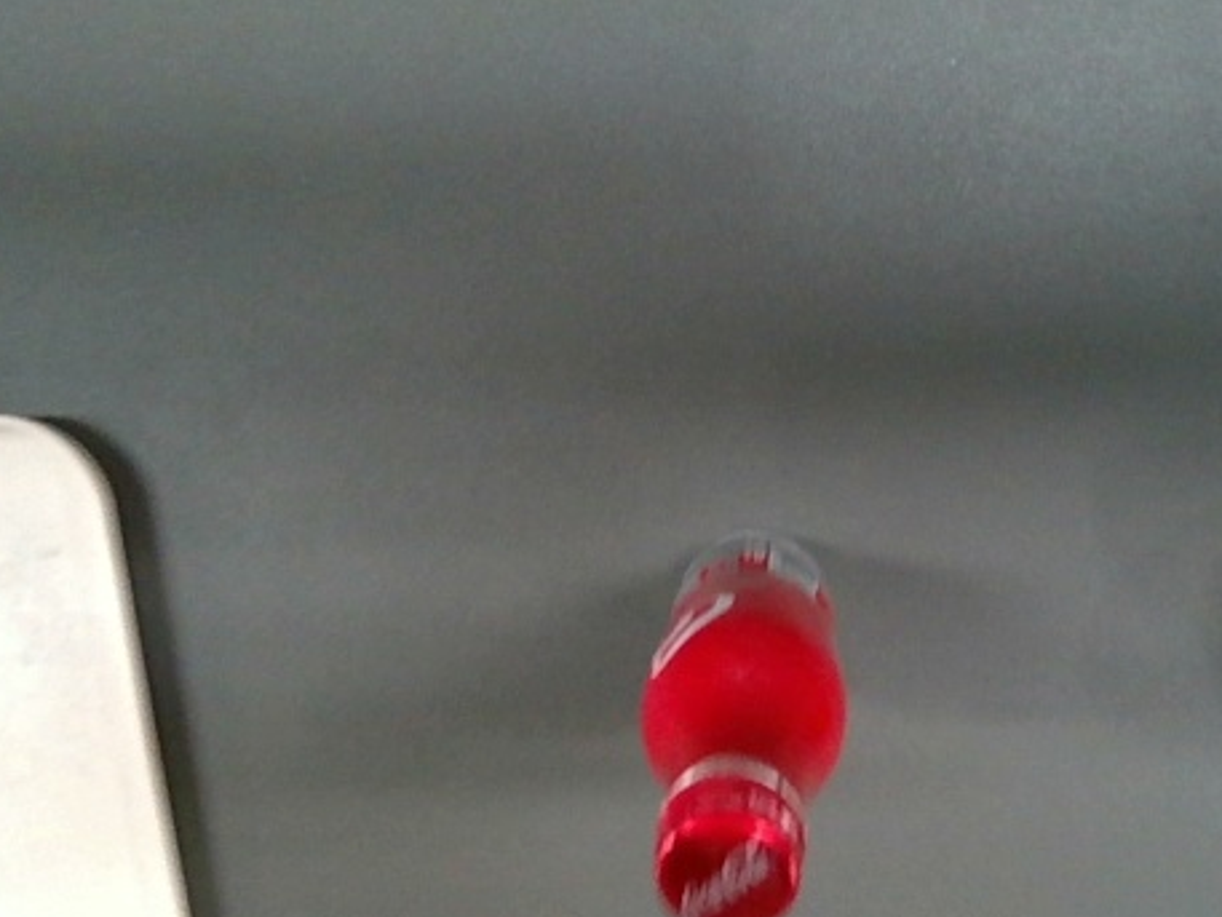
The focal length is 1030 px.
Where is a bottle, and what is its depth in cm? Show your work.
Pixel: (747, 685)
Opposite edges: (643, 733), (843, 733)
Size in the image = 843 - 643 = 200 px
Real size: about 4.6 cm
Distance = focal length * real size / size in the image = 1030 * 4.6 / 200 = 23.7 cm
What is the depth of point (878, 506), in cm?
34.5
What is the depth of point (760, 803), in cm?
17.8
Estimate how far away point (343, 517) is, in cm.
35.3
